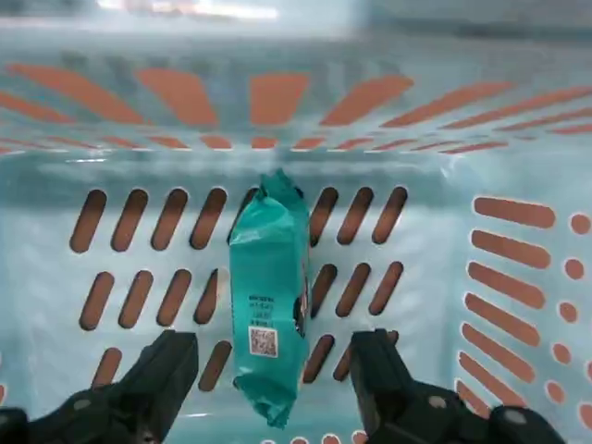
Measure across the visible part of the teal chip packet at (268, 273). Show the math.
Physical span ≈ 12.5 cm
Edge pixels: (267, 175), (272, 426)
Apparent span = √((272 − 267)² + (426 − 175)²) = 251 px
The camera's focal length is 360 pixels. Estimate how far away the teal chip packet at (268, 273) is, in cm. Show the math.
Distance = focal length × physical span ÷ apparent span = 360 × 12.5 ÷ 251 = 17.9 cm
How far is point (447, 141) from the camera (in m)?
0.147
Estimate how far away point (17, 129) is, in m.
0.115
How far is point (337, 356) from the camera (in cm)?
23.4
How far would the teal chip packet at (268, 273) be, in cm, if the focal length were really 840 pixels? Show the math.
Distance = focal length × physical span ÷ apparent span = 840 × 12.5 ÷ 251 = 41.8 cm
